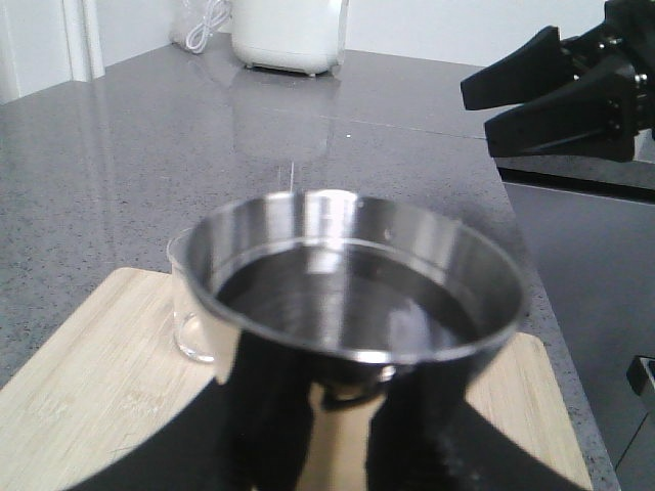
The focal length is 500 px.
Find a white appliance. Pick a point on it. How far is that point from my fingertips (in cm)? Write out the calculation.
Where the fingertips would meet: at (326, 368), depth ≈ 11.6 cm
White appliance: at (282, 35), depth ≈ 89.1 cm
Ahead = object depth - fingertip depth = 89.1 - 11.6 = 77.5 cm
Right of the fingertips ≈ -7.9 cm
Down from the fingertips ≈ -36.7 cm
Straight-line distance = sqrt(ahead^2 + right^2 + down^2) = sqrt(77.5^2 + (-7.9)^2 + (-36.7)^2) = 86.1 cm
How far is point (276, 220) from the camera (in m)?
0.11
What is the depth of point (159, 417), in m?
0.24
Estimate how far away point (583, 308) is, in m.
0.84
